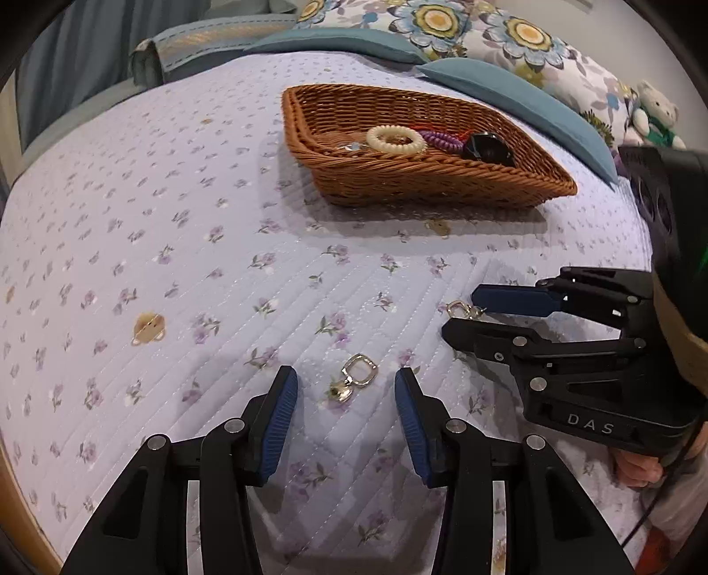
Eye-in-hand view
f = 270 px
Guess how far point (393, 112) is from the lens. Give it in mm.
Approx. 266 mm
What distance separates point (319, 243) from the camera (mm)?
Approx. 175 mm
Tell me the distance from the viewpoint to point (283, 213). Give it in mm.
Approx. 188 mm
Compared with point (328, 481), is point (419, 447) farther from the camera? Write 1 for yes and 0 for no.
0
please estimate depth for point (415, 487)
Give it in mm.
Approx. 100 mm
